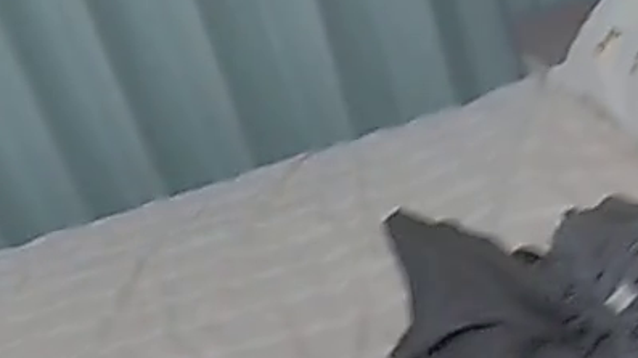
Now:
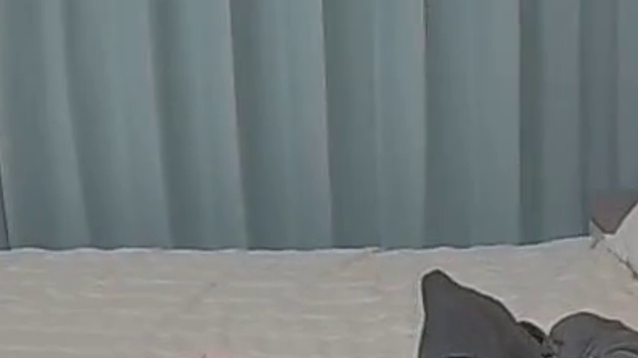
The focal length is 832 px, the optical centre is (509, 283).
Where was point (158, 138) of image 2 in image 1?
[30, 104]
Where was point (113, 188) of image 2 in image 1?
[4, 170]
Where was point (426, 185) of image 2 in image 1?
[334, 55]
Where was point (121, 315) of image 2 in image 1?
[55, 337]
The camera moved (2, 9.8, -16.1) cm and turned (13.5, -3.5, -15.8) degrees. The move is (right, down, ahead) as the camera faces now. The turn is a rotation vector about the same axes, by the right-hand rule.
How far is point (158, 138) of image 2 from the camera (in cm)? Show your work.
Match in image 1: (30, 104)
Lens distortion: too large to triangulate
Estimated depth ~ 169.7 cm
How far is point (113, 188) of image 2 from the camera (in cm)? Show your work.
Match in image 1: (4, 170)
Lens distortion: too large to triangulate
Estimated depth ~ 173.8 cm
